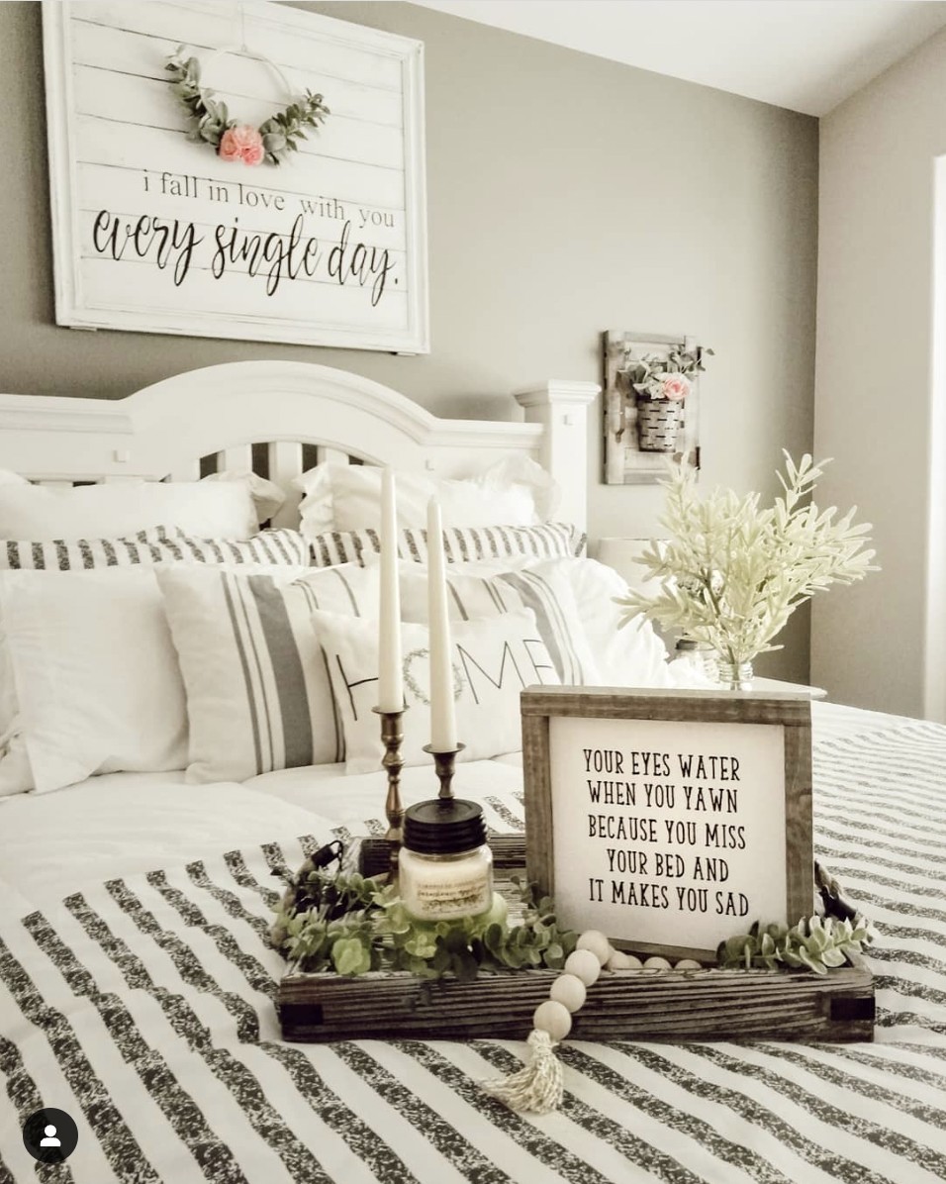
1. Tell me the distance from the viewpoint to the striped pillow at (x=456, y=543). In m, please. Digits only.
2.85
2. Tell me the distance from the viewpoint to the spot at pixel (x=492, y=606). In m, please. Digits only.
2.41
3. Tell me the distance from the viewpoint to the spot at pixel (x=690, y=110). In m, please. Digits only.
4.15
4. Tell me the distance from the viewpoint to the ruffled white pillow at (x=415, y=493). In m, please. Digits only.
3.08
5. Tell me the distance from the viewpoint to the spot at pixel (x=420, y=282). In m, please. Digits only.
3.55
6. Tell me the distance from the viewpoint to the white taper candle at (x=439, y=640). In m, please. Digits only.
1.40
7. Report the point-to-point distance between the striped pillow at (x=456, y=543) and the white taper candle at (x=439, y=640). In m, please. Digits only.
1.46
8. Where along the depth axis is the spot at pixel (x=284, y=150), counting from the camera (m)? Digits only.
3.23
